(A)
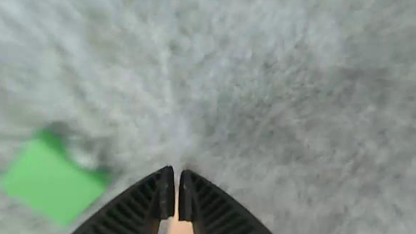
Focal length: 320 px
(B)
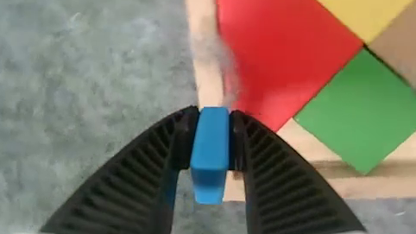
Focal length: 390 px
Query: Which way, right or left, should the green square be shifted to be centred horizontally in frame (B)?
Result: Left
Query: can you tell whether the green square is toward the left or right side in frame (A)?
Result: Left
